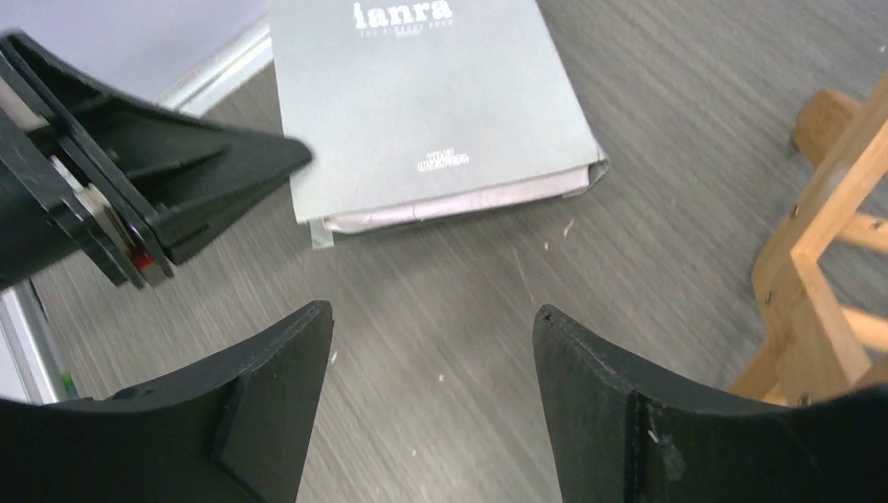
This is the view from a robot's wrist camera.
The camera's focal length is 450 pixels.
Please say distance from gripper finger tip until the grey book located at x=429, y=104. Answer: 133 mm
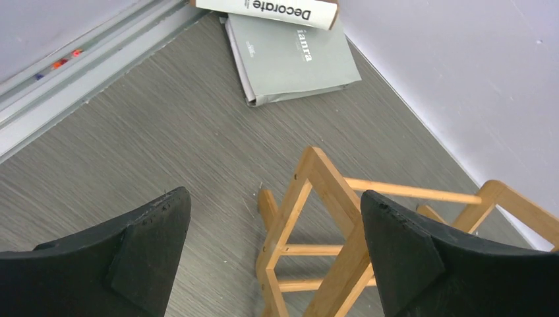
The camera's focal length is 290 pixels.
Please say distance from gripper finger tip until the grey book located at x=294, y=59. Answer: 370 mm
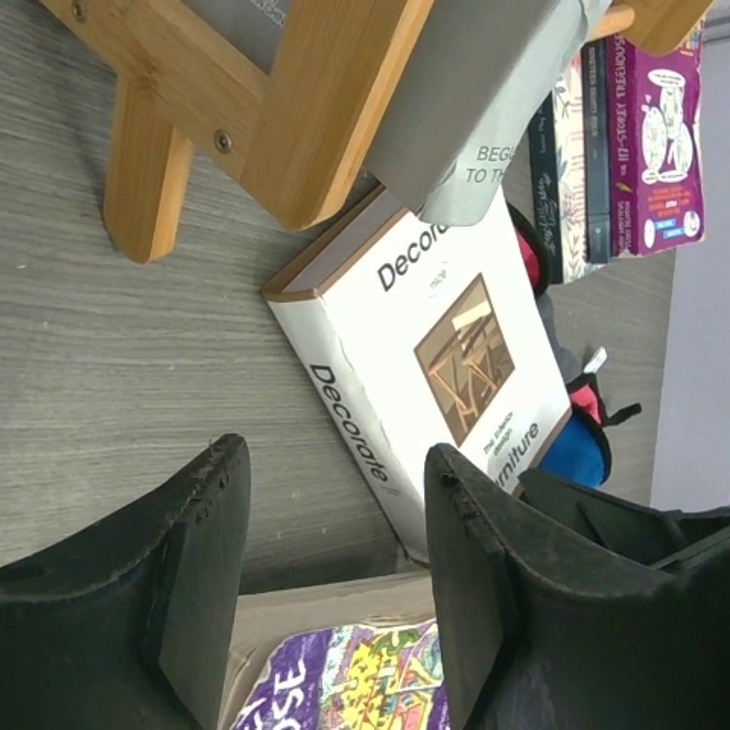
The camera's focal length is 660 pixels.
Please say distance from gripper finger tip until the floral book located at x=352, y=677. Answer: 177 mm
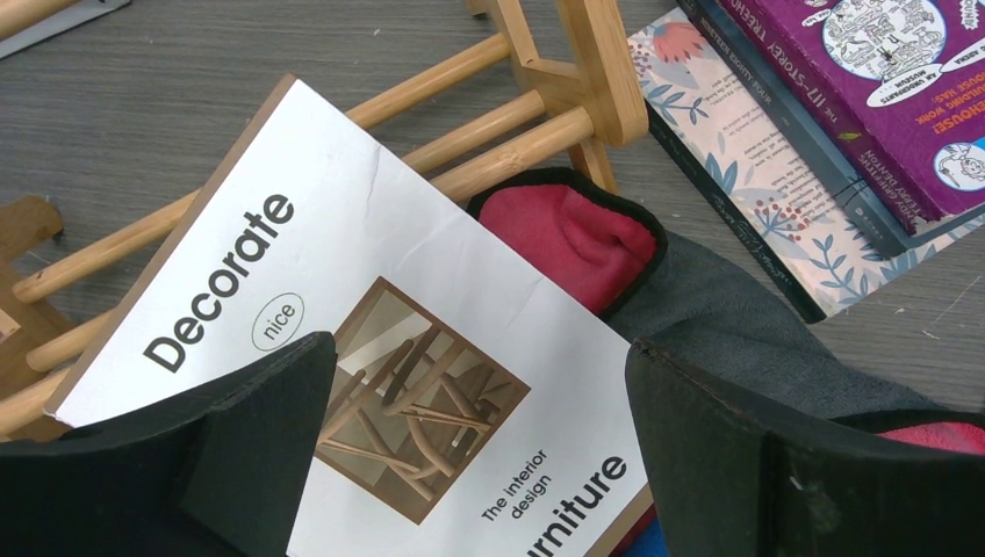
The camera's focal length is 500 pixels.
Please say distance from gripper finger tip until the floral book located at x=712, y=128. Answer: 216 mm
